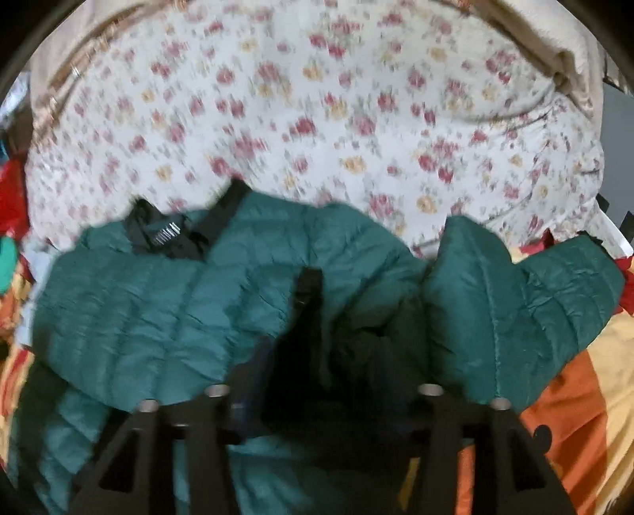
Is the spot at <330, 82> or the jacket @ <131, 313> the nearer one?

the jacket @ <131, 313>

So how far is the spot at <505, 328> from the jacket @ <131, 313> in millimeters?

approx. 278 mm

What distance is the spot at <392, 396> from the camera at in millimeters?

approx. 76 mm

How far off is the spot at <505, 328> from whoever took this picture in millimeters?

approx. 117 mm

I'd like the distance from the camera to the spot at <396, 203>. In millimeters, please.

approx. 268 mm

